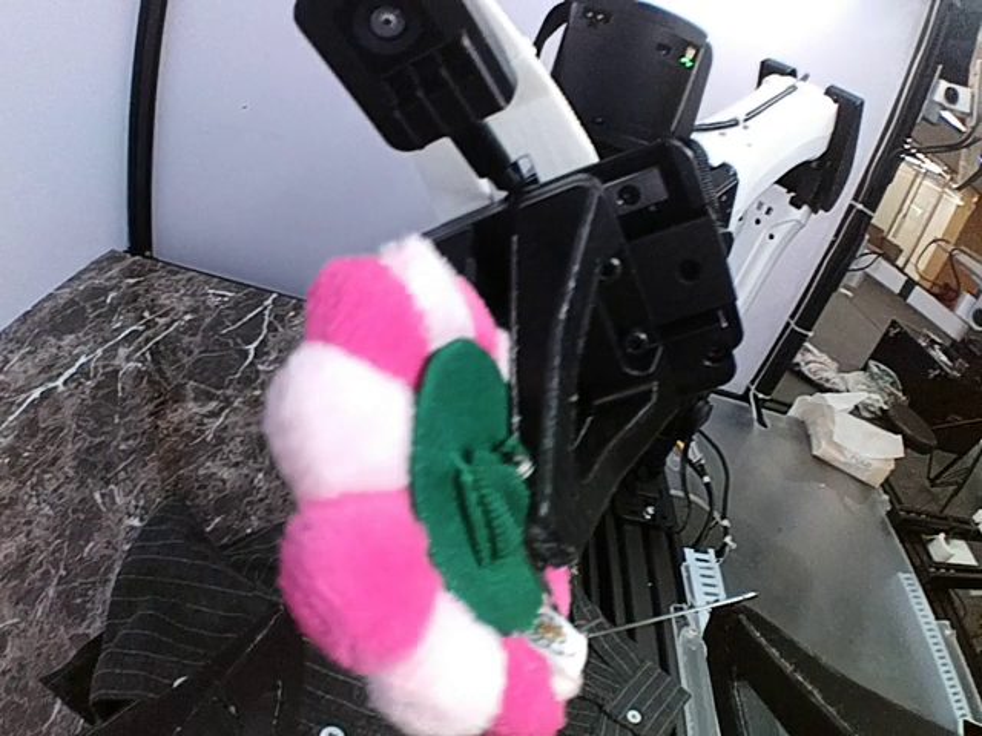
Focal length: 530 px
- To put the green disc seen at column 468, row 476 where the thin metal pin seen at column 677, row 615 is, should it go right or left in the photo?
a. right b. left
- a. right
- Does sliding the green disc seen at column 468, row 476 across to the thin metal pin seen at column 677, row 615 bring it closer to the camera or take it farther from the camera?
a. farther b. closer
- a. farther
- Please state whether the thin metal pin seen at column 677, row 615 is down or up from the green disc seen at column 468, row 476 in the image frame.
a. down b. up
- a. down
